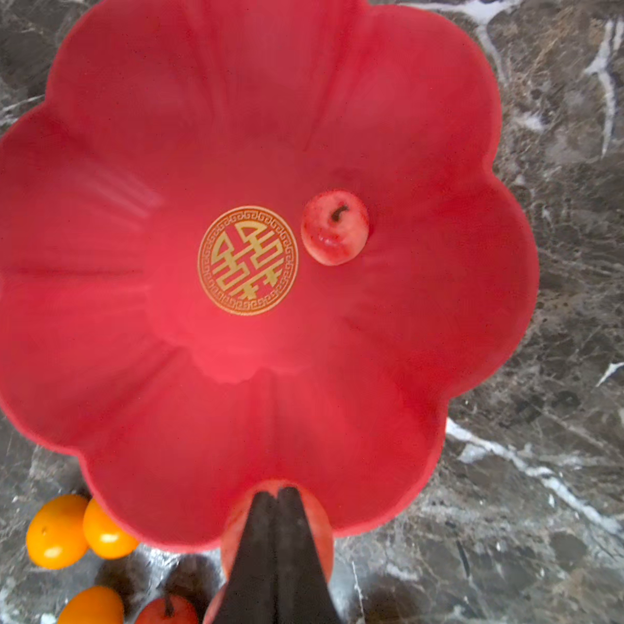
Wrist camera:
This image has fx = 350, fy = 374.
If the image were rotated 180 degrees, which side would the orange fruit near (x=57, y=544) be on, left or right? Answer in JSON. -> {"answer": "right"}
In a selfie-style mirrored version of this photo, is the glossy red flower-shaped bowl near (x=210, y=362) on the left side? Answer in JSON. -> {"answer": "no"}
